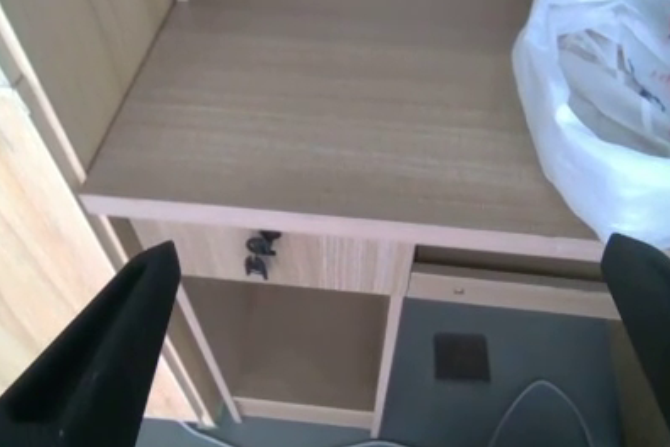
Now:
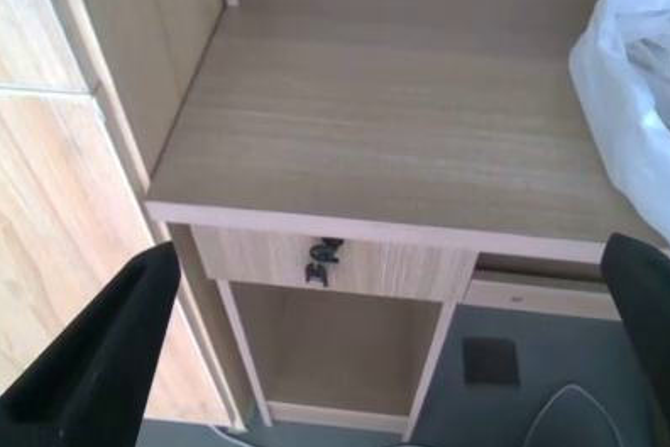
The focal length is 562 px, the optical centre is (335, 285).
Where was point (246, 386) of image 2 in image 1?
[211, 383]
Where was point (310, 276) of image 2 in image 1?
[250, 269]
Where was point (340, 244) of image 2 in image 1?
[277, 237]
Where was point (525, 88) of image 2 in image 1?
[467, 82]
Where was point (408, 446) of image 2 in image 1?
[377, 441]
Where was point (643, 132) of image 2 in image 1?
[558, 127]
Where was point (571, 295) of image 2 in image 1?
[511, 287]
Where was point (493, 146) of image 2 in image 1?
[430, 139]
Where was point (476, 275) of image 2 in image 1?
[416, 267]
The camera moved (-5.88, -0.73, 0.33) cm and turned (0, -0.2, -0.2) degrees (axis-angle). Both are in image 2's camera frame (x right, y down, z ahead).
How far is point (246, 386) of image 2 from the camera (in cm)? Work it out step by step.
Same point in image 1: (211, 383)
Lens distortion: small
With the camera's turn undone = (211, 383) rotated by (0, 0.2, 0.2) degrees = (213, 382)
Shift in x = 213 - 246 = -33 px
Pixels from centre = 213 - 335 = -122 px
Depth = (focal length · move right - pixels from centre · move ahead) / shift = (562 · (-5.88) - (-122) · 0.33) / (-33) = (-3304.56 - (-40.26)) / (-33) = -3264.3 / (-33) = 98.9 cm
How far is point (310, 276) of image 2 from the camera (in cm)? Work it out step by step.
Same point in image 1: (250, 269)
Lens distortion: small
With the camera's turn undone = (250, 269) rotated by (0, 0.2, 0.2) degrees = (252, 269)
Shift in x = 252 - 310 = -58 px
Pixels from centre = 252 - 335 = -83 px
Depth = (focal length · move right - pixels from centre · move ahead) / shift = (562 · (-5.88) - (-83) · 0.33) / (-58) = (-3304.56 - (-27.39)) / (-58) = -3277.17 / (-58) = 56.5 cm
